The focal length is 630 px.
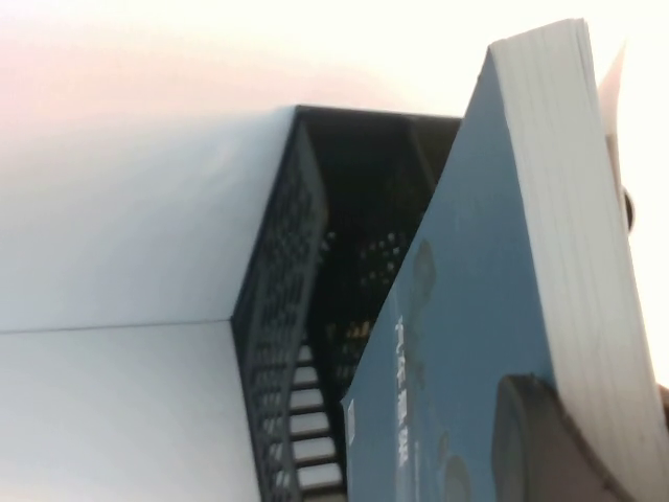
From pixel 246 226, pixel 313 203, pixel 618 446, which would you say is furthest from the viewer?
pixel 246 226

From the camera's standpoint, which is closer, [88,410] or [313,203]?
[313,203]

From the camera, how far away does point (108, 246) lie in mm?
514

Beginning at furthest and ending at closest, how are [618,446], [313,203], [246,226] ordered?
[246,226] → [313,203] → [618,446]

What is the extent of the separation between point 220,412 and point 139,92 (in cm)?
32.2

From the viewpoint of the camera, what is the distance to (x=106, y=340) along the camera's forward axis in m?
0.619

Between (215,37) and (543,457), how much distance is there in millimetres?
364

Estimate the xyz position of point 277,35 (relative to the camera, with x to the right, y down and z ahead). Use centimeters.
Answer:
(-3.4, -14.3, 40.4)

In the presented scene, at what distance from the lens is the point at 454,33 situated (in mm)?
443

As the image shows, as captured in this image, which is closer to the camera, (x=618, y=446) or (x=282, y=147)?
(x=618, y=446)

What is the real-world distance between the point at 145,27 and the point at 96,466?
0.366 metres

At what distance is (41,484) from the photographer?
519mm

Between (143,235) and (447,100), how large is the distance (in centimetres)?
26.6

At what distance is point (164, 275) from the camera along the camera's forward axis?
0.565 metres

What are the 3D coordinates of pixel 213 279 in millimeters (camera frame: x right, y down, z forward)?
(-109, 19, 590)

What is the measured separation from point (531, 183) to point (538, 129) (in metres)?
0.010

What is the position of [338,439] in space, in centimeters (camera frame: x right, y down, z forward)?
(0.7, 16.9, 59.3)

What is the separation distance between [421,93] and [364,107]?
0.046 m

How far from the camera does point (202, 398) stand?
23.99 inches

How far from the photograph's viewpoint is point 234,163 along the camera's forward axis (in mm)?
480

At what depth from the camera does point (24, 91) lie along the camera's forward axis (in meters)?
0.386

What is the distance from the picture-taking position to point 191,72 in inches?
16.05
